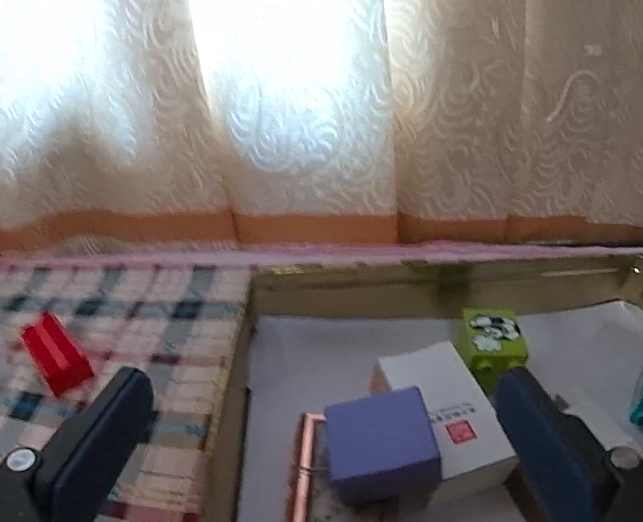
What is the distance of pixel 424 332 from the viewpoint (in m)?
0.249

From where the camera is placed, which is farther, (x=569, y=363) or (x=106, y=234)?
(x=106, y=234)

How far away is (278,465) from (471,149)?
0.907 feet

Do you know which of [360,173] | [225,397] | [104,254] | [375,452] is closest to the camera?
[375,452]

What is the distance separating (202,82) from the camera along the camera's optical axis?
293 mm

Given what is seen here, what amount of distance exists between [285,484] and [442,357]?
9.7 cm

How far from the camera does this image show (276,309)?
0.244 metres

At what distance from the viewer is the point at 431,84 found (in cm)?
29.8

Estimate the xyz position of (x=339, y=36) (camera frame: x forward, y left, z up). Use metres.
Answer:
(0.264, -0.013, 0.160)

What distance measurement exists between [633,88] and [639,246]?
0.179m

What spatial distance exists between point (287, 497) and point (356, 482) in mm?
33

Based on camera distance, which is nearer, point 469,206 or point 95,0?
point 95,0

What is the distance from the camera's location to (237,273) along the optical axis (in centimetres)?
32.8

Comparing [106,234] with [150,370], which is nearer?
[150,370]

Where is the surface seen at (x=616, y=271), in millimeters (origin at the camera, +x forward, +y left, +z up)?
(248, -216, -9)

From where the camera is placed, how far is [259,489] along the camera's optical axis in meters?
0.160

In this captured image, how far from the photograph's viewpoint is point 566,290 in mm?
254

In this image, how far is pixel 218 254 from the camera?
0.350m

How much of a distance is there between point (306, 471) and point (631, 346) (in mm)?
226

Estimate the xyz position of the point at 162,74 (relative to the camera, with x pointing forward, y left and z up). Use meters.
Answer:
(0.274, 0.120, 0.140)

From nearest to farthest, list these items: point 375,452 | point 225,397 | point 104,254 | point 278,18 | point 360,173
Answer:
point 375,452
point 225,397
point 278,18
point 360,173
point 104,254

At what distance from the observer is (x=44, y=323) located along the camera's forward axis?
0.772 ft

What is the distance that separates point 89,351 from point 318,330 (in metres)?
0.156
